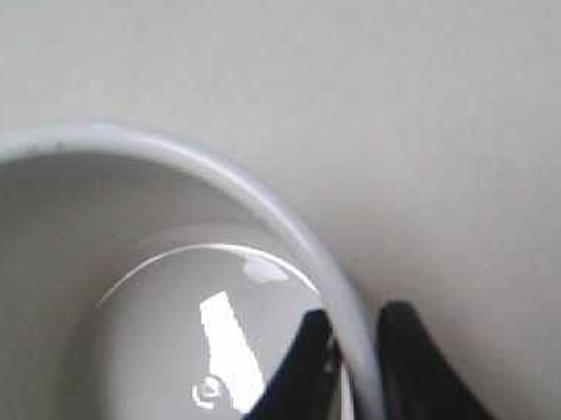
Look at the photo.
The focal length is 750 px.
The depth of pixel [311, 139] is 20.9 cm.
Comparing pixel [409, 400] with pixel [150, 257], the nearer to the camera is pixel [409, 400].
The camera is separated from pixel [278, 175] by 20.8 cm.
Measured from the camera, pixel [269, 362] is 18.5 cm away.
